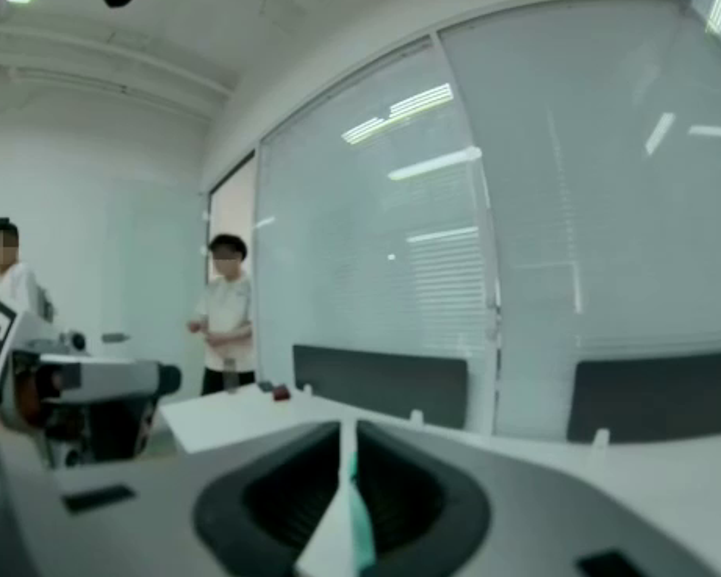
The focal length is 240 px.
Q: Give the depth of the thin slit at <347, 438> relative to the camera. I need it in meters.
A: 0.670
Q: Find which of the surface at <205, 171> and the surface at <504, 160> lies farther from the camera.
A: surface at <205, 171>
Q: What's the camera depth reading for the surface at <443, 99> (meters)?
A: 0.772
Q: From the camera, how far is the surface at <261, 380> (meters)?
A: 1.328
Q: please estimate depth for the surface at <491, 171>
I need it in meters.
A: 0.682
